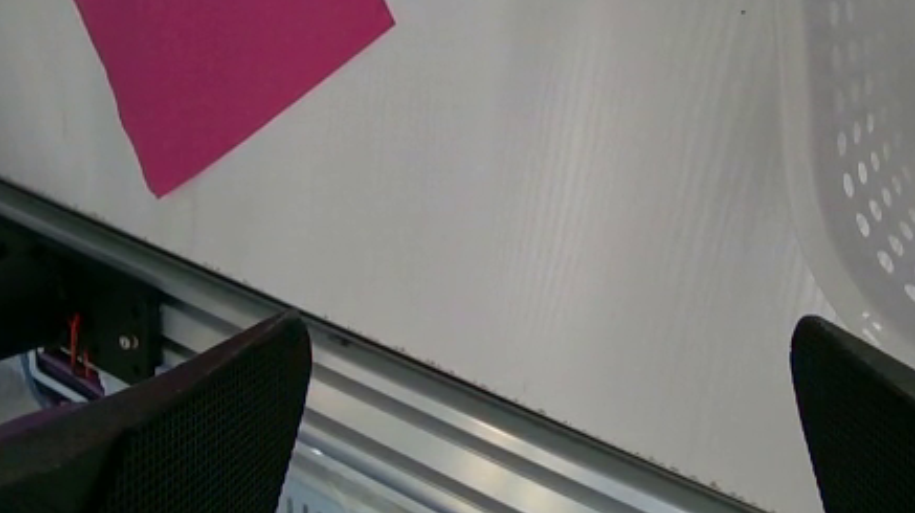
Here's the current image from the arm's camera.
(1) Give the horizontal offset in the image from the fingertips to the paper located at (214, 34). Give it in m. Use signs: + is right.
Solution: -0.178
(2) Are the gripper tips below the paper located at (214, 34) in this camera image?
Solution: yes
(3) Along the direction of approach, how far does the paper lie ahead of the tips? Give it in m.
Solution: 0.267
